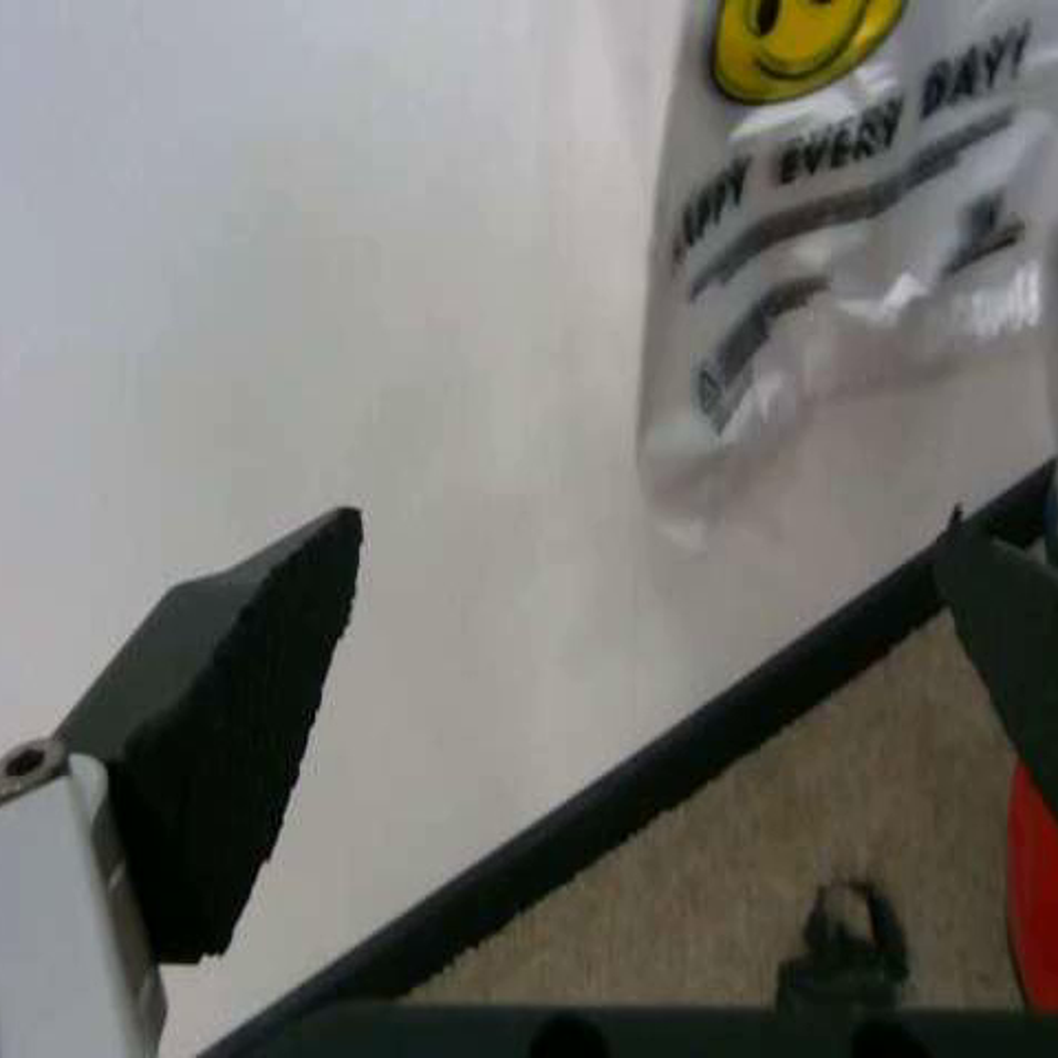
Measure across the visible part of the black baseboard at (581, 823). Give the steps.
True size ~ 4.6 cm
Edge pixels: (567, 803), (603, 854)
Size in the image = sqrt((603 - 567)**2 + (854 - 803)**2) = 62 px
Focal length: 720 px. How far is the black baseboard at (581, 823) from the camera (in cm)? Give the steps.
Distance = focal length * true size / size in the image = 720 * 4.6 / 62 = 53.4 cm
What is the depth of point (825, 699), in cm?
54.2
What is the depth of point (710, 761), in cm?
52.5
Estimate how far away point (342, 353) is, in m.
0.345
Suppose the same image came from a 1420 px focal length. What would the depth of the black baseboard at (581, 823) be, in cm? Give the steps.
Distance = focal length * true size / size in the image = 1420 * 4.6 / 62 = 105.4 cm
